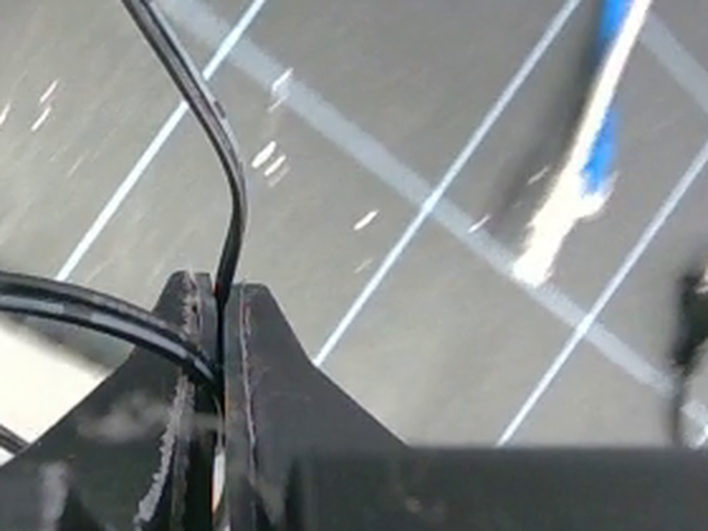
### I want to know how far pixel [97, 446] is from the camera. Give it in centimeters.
8.4

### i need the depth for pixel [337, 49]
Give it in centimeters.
33.8

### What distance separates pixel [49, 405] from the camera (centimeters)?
31.7

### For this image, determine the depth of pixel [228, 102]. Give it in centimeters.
32.5

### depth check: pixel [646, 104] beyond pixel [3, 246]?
yep

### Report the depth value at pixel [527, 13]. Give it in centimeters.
37.0

